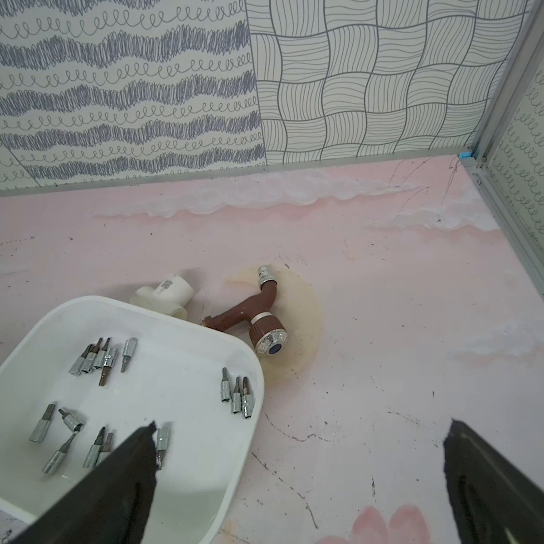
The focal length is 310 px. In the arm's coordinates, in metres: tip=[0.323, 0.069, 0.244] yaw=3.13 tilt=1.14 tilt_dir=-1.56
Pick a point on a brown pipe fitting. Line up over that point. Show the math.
Brown pipe fitting: at (269, 335)
Going straight down, the gripper lands at: (308, 497)
Gap right in the image ≈ -0.038 m
Gap up in the image ≈ 0.127 m
Image right, in the arm's axes = (cos(yaw), sin(yaw)) = (cos(3.13), sin(3.13)) = (-1.000, 0.012)
Image up, in the arm's axes = (-sin(yaw), cos(yaw)) = (-0.012, -1.000)
Move = gap right · image right + gap up · image up = -0.038 · (-1.000, 0.012) + 0.127 · (-0.012, -1.000) = (0.036, -0.127) m
Target = tip + move = (0.323, 0.069) + (0.036, -0.127) = (0.359, -0.058) m
Distance to move = √(0.036² + (-0.127)²) = 0.132 m
Already lined up (within 0.02 m)? 0.132 ≥ 0.02, so no
